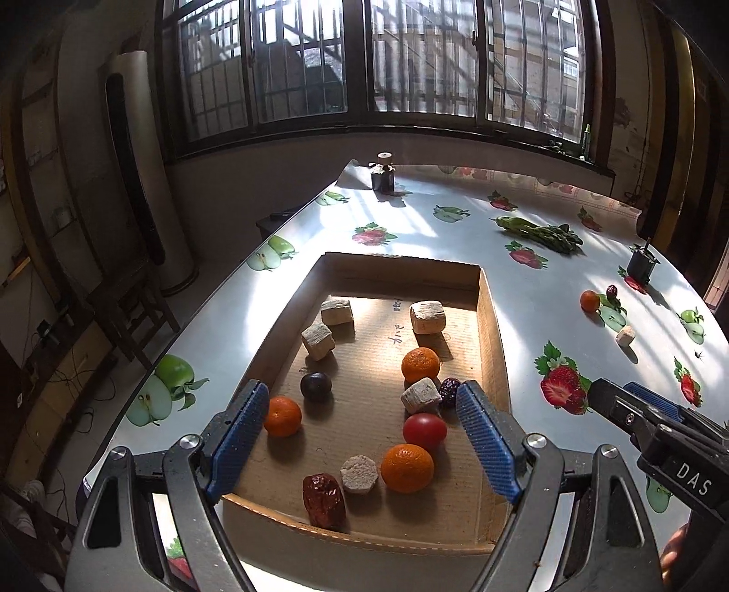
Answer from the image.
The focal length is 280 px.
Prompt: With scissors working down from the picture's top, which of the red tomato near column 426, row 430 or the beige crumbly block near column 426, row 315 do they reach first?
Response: The beige crumbly block

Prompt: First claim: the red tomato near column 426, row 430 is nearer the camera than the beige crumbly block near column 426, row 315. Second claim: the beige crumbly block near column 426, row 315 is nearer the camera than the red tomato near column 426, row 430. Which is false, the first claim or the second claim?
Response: The second claim

